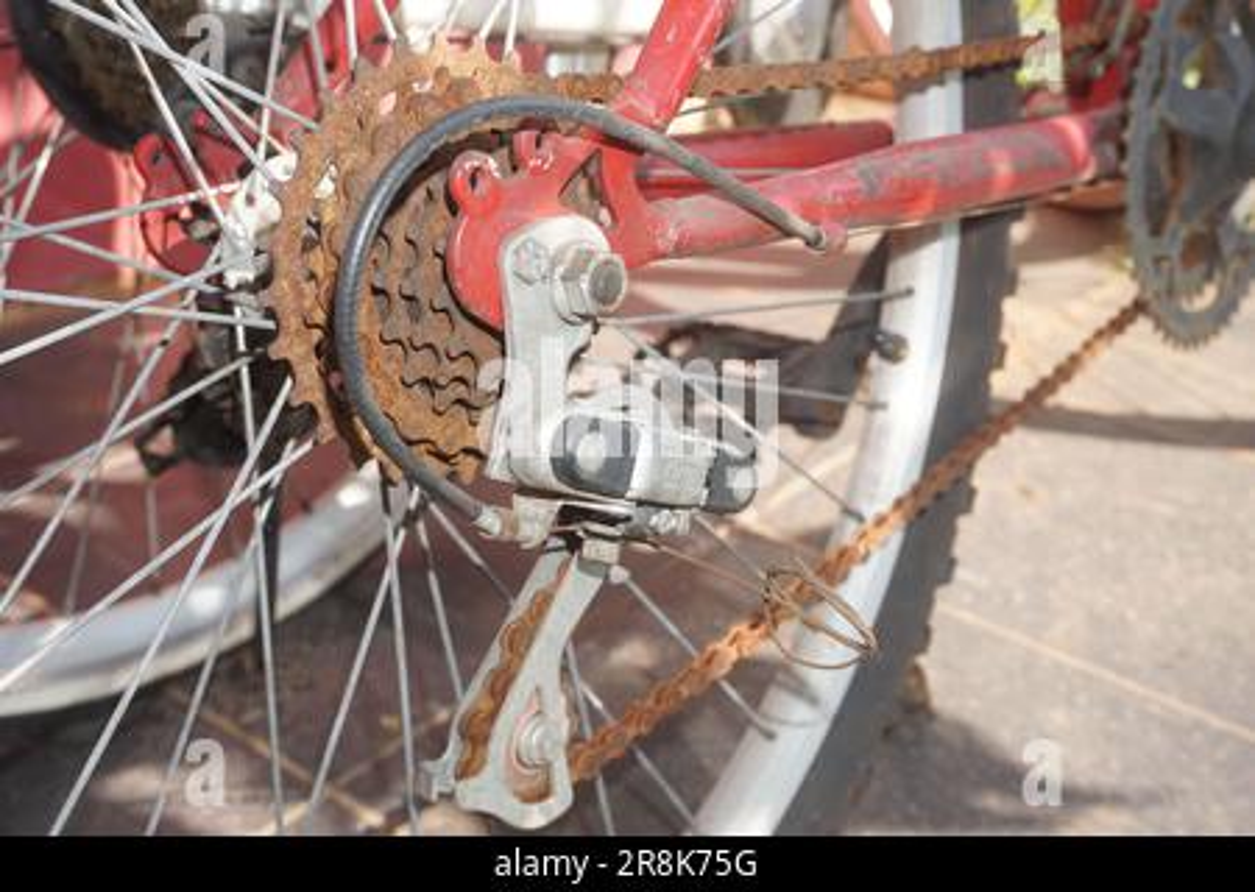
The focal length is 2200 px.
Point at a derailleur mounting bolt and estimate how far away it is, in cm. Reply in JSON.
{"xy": [589, 282], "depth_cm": 57.0}
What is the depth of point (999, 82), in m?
0.750
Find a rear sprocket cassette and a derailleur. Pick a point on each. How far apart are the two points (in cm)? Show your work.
Rear sprocket cassette: pixel (400, 263), depth ≈ 57.7 cm
Derailleur: pixel (567, 514), depth ≈ 61.1 cm
Difference in the image plane ≈ 7.9 cm
Depth difference = 61.1 − 57.7 = 3.4 cm
Straight-line distance = √(difference in the image plane² + depth difference²) = √(7.9² + 3.4²) = 8.6 cm
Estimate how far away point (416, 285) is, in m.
0.578
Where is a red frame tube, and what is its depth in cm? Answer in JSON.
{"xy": [893, 188], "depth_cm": 68.4}
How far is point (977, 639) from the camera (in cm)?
93.9
